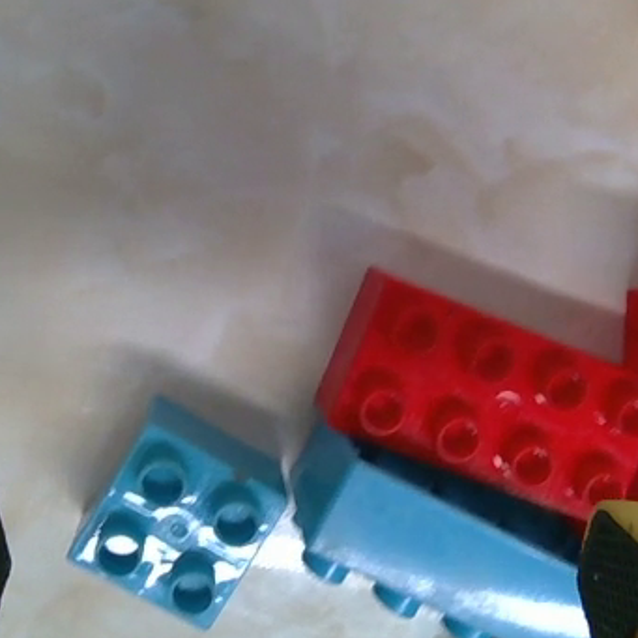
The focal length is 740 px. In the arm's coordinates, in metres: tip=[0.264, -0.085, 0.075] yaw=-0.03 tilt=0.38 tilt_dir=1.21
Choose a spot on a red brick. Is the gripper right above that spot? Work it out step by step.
Red brick: at (496, 405)
Going straight down, the gripper lands at: (250, 394)
Gap right in the picture ~ 0.046 m
Gap up in the picture ~ 0.002 m
Picture right, in the arm's axes = (cos(yaw), sin(yaw)) = (cos(-0.03), sin(-0.03)) = (1.000, -0.030)
Picture up, in the arm's axes = (-sin(yaw), cos(yaw)) = (0.030, 1.000)
Move = gap right * picture right + gap up * picture up = 0.046 * (1.000, -0.030) + 0.002 * (0.030, 1.000) = (0.046, 0.001) m
Goal = tip + move = (0.264, -0.085) + (0.046, 0.001) = (0.310, -0.084) m
Distance to move = sqrt(0.046**2 + 0.001**2) = 0.046 m
Lined up (within 0.02 m)? 0.046 >= 0.02, so no
